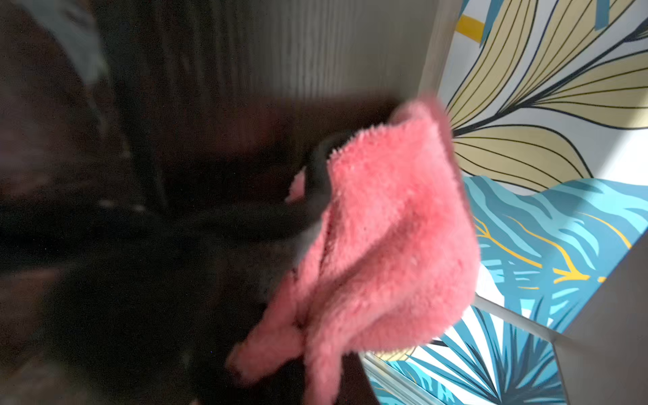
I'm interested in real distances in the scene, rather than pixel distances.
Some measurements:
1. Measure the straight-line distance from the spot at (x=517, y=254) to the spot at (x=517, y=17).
~12.0 in
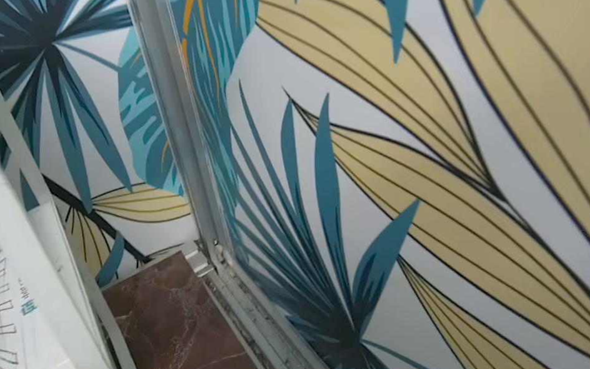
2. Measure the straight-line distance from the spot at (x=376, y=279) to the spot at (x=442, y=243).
~3.0 in
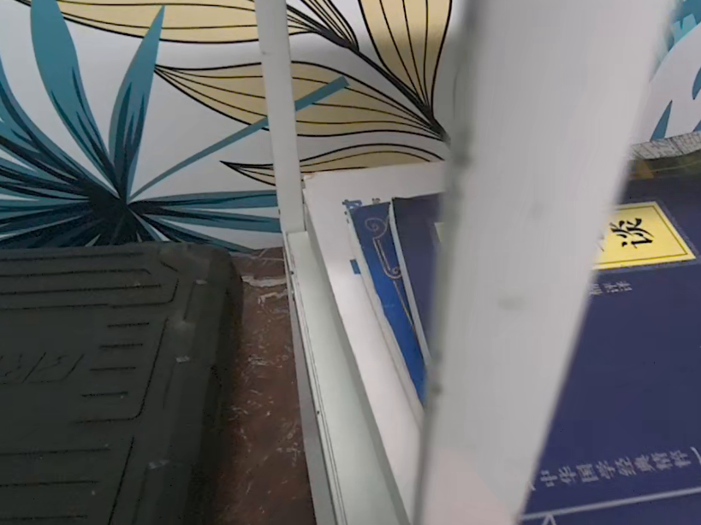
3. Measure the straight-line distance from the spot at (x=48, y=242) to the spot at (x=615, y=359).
~20.1 in
